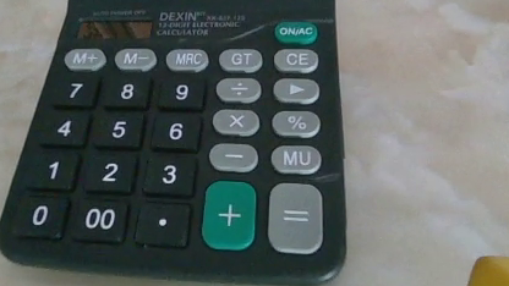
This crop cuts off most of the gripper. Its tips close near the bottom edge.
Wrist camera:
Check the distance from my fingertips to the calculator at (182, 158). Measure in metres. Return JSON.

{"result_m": 0.079}

